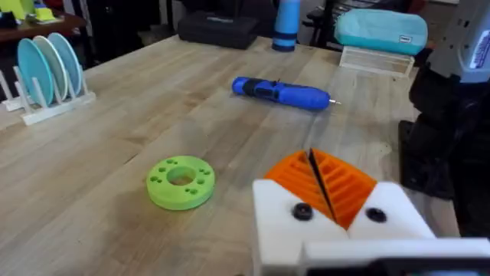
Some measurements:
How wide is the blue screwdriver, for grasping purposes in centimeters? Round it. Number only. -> 4
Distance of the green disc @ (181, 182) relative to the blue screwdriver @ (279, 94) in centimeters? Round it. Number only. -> 29
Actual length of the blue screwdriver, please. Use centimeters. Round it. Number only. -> 20
